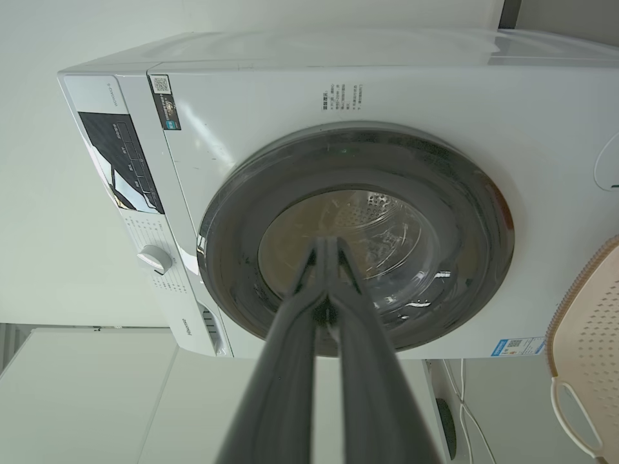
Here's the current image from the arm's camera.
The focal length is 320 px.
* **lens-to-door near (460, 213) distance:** 43.7 cm.
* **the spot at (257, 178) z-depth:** 39.4 cm.
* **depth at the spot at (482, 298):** 53.7 cm.
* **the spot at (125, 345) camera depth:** 154.2 cm.
